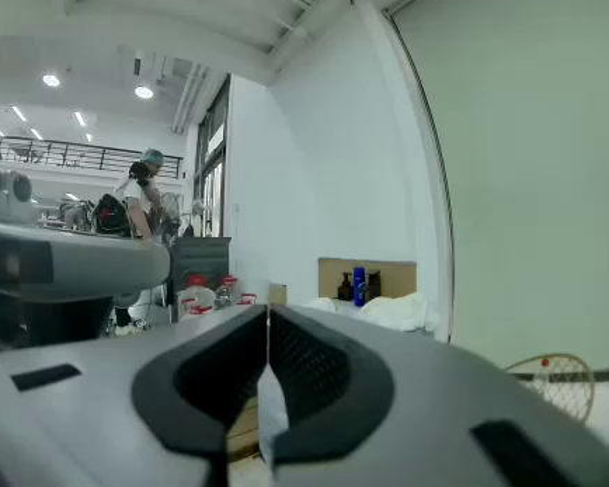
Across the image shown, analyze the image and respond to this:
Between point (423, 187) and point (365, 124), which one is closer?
point (423, 187)

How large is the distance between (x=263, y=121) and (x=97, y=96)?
19.271ft

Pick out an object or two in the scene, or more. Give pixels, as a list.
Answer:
- towels (397,312)

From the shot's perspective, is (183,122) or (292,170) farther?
(183,122)

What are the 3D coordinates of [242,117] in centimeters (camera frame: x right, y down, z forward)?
(-74.4, -154.7, 221.0)

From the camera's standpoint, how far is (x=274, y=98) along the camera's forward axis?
5.386ft

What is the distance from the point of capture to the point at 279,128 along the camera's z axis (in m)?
1.604

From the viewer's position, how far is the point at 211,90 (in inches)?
147.51

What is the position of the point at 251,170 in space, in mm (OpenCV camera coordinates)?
(-534, -744, 2023)

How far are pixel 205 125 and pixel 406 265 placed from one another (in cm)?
599.6

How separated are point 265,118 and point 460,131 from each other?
1639 mm

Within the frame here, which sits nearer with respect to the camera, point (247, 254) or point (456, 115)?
point (456, 115)

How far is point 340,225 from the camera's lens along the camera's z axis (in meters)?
1.200

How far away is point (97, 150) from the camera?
392.1 centimetres

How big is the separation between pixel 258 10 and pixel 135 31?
0.989m

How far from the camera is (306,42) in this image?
1220mm

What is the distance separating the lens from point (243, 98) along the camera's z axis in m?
2.183

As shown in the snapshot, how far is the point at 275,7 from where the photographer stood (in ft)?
3.210
